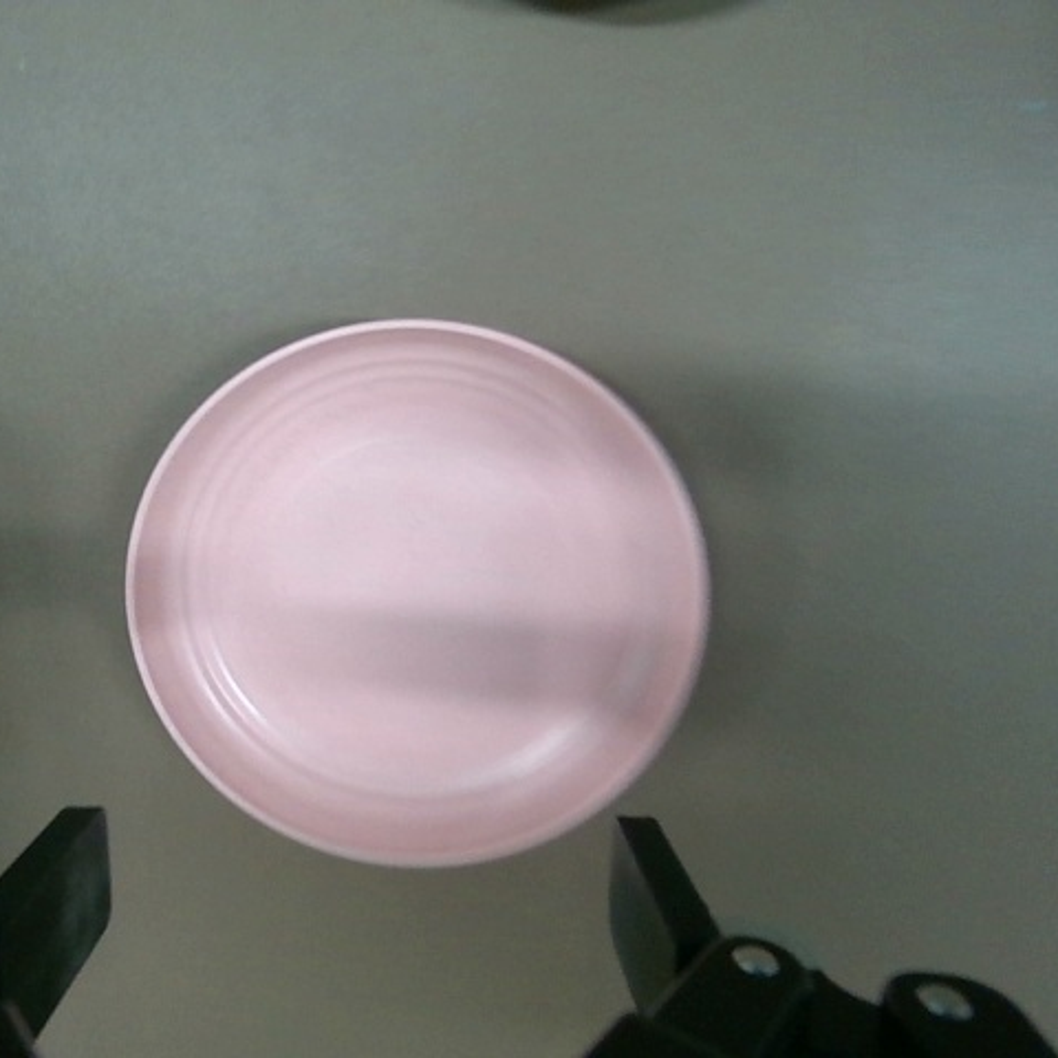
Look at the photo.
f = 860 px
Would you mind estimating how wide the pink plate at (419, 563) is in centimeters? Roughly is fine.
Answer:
20cm
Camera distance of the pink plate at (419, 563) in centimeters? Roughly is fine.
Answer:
31cm
